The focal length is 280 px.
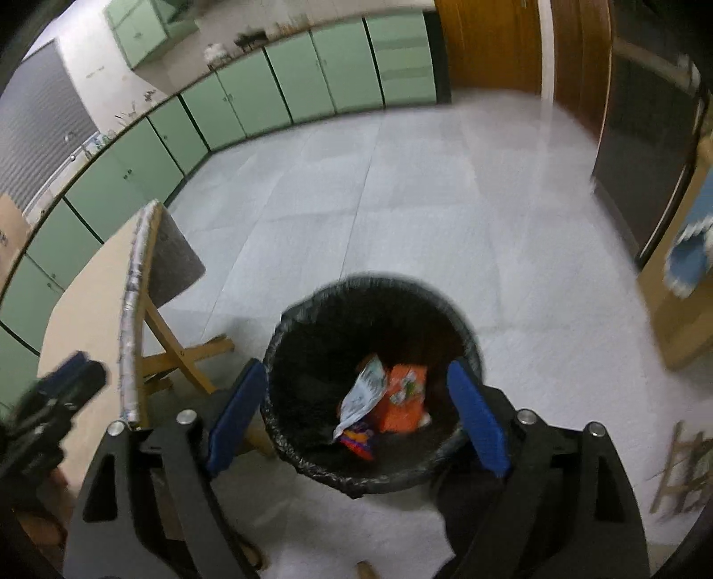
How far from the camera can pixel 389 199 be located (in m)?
1.023

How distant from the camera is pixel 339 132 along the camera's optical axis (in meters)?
1.543

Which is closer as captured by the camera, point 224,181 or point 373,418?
point 373,418

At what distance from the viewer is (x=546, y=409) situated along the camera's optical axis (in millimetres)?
489

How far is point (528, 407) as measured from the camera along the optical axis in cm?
50.8

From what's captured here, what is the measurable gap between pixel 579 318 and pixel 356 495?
0.713m

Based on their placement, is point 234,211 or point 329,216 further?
point 234,211

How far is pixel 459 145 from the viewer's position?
117.2 centimetres

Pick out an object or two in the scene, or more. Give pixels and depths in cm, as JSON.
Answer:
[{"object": "black-lined bin", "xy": [372, 379], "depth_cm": 50.6}]

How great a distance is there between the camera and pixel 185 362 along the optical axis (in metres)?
0.465

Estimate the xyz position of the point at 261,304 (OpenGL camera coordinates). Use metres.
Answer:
(-0.324, -0.044, -0.873)

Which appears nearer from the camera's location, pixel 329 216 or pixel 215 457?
pixel 215 457

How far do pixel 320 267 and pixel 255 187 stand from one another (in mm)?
828

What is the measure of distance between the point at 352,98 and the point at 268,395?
1.909 metres

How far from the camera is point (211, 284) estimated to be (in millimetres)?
1006

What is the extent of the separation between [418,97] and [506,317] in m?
1.605

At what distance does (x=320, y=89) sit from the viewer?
59.68 inches

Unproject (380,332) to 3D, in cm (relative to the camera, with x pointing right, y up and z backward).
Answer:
(4.0, -7.7, -51.7)
